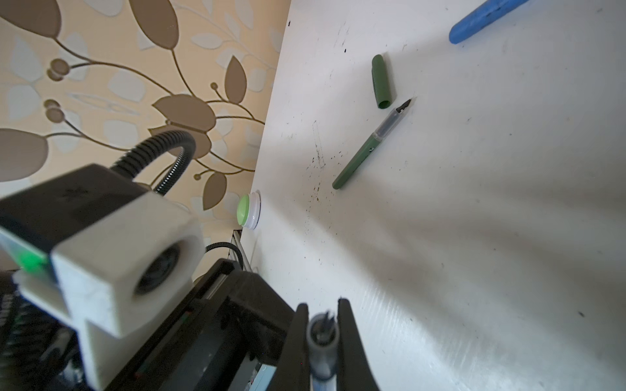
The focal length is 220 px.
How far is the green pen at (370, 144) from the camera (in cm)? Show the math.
Actual span ≈ 11.9 cm
Edges: (333, 188), (410, 99)
Span in pixels = √((410 − 333)² + (188 − 99)²) = 118 px
Distance from the camera = focal length × actual span ÷ span in pixels = 220 × 11.9 ÷ 118 = 22.2 cm
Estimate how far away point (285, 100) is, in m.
0.482
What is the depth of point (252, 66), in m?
0.615
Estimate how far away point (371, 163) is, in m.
0.231
